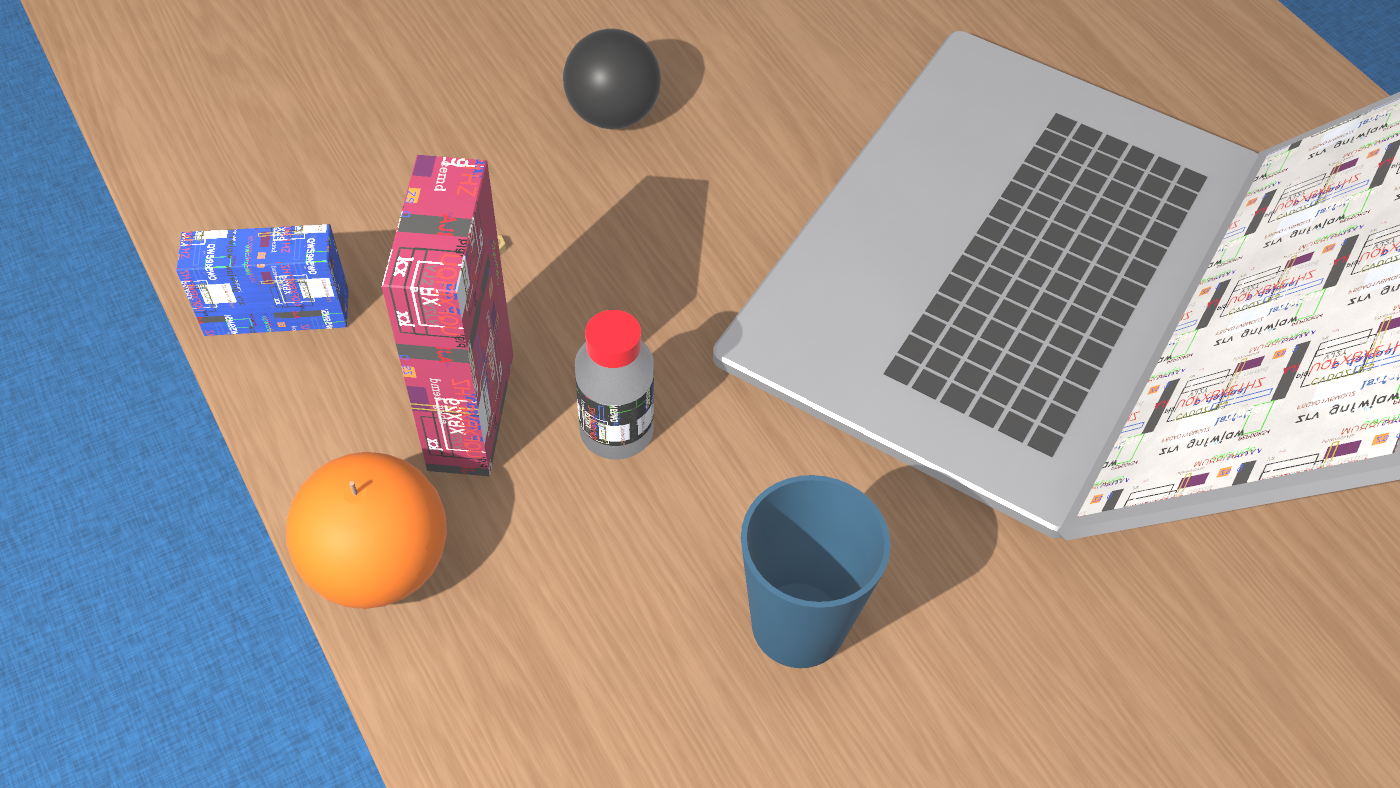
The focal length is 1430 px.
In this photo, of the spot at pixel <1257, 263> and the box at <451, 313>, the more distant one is the spot at pixel <1257, 263>.
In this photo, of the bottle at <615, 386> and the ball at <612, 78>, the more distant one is the ball.
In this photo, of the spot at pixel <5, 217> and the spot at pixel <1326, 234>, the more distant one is the spot at pixel <5, 217>.
